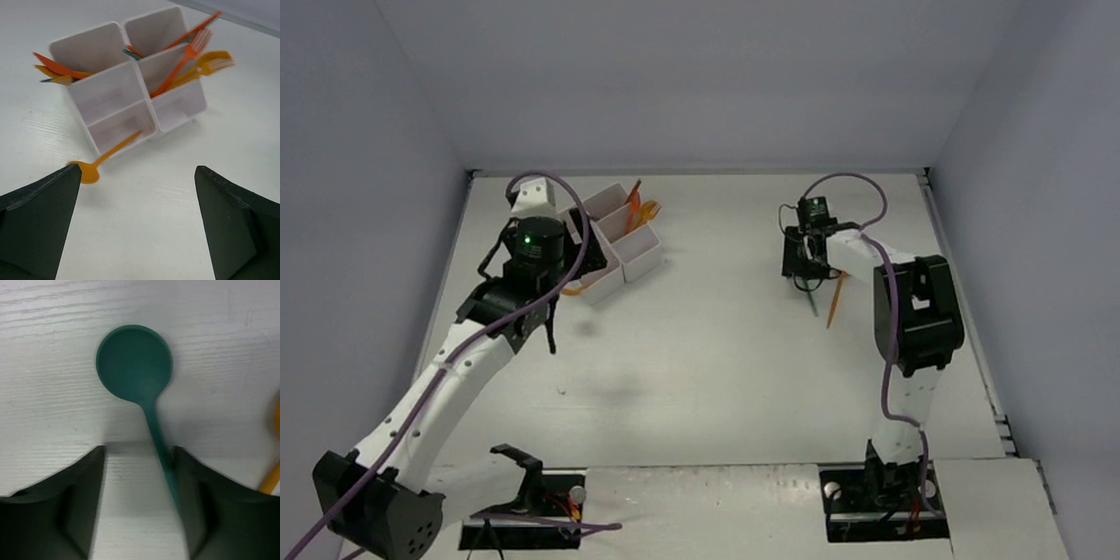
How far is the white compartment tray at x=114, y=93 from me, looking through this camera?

38.1 cm

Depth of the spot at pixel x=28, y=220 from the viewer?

8.8 cm

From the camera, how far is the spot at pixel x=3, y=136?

35.7 cm

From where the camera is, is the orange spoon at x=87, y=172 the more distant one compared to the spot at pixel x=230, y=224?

yes

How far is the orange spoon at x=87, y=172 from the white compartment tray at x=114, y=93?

16.2 cm

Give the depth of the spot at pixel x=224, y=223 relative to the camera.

9.5 cm

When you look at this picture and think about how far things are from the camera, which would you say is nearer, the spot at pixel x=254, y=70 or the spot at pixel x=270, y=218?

the spot at pixel x=270, y=218

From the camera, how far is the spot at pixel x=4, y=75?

37.8 cm

